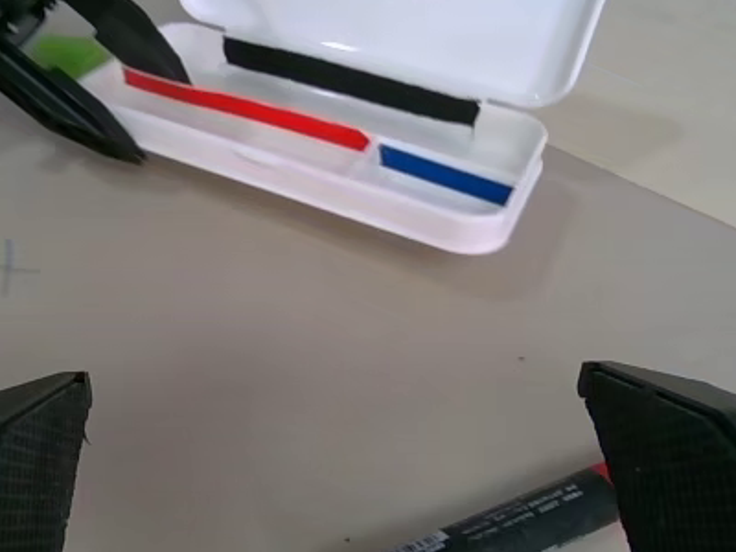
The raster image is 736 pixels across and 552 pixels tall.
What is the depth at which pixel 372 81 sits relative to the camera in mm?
363

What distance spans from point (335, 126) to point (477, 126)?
7.0cm

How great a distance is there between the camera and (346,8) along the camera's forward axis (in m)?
0.355

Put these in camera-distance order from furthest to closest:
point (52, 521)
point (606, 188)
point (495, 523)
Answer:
point (606, 188), point (495, 523), point (52, 521)

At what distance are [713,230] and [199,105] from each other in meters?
0.245

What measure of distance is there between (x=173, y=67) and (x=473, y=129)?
146 mm

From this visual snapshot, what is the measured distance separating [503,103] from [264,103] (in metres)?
0.111

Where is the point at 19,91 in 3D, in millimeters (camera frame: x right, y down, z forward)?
(-151, -81, 304)

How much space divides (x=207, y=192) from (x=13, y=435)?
260 millimetres

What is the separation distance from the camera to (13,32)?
29.7cm

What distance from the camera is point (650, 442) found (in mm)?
88

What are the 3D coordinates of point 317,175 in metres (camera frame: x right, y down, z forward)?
(-0.020, -0.039, 0.291)

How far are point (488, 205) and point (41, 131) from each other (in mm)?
213

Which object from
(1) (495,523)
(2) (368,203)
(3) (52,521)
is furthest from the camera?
(2) (368,203)

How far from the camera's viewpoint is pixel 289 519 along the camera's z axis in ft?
0.724

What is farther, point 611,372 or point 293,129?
point 293,129

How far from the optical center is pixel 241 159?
301 millimetres

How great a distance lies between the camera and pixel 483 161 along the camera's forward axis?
0.346 m

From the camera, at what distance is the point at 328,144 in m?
0.338

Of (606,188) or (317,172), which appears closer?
(317,172)

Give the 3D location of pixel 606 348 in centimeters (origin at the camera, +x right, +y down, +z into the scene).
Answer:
(9.0, 2.8, 28.7)

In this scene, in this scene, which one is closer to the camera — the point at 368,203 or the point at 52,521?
the point at 52,521

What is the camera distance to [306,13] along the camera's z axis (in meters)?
0.362
